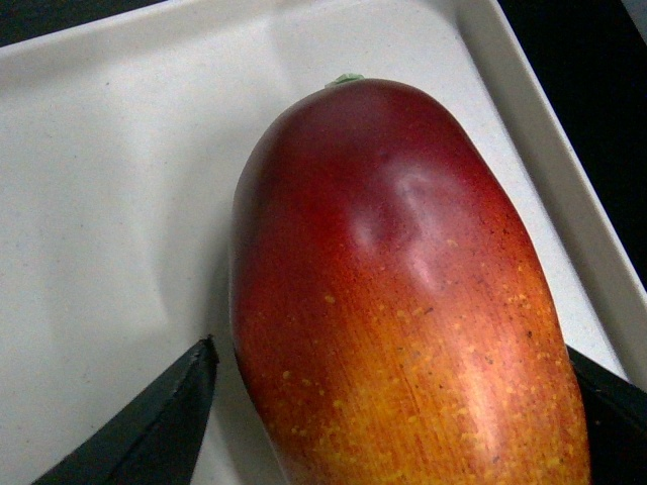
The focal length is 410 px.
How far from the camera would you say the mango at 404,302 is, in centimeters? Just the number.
6.5
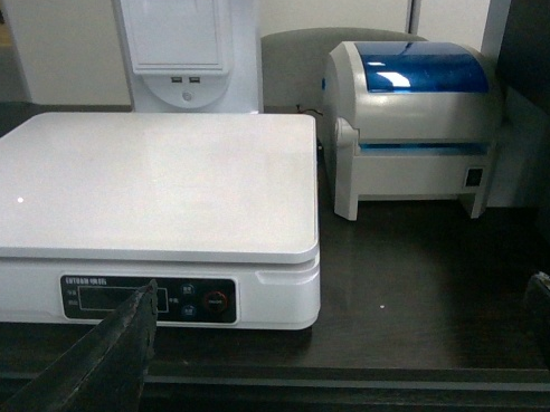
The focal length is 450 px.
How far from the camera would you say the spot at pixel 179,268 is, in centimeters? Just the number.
33.7
